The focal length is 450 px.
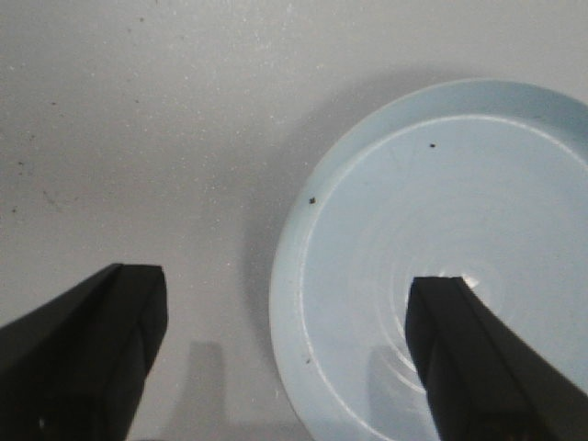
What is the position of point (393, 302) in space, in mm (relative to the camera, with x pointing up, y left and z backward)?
(-47, -46, -209)

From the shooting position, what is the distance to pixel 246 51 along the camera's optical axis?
20.5cm

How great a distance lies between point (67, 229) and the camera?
0.199 metres

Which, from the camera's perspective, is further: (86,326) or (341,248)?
(341,248)

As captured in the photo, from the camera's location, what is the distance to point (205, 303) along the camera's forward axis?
20.2cm

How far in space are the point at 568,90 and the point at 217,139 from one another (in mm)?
167

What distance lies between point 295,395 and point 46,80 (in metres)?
0.174

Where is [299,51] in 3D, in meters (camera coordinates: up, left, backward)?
(0.068, -0.002, -0.206)

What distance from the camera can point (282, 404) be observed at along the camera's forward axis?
20.5cm

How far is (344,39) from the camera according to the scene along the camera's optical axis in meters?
0.208

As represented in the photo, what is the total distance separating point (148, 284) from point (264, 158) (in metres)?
0.114

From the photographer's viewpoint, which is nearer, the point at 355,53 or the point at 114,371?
the point at 114,371

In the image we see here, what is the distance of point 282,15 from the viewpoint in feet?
0.676

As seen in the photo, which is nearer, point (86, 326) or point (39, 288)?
point (86, 326)

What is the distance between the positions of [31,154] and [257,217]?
102mm

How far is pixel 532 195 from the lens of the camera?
0.701ft

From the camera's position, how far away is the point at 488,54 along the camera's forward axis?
0.212m

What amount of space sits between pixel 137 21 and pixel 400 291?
170mm

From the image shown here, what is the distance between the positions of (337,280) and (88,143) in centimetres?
12.7

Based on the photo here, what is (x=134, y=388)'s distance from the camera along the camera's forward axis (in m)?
0.084

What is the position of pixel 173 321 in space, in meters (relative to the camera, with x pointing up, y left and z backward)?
(-0.053, 0.054, -0.200)
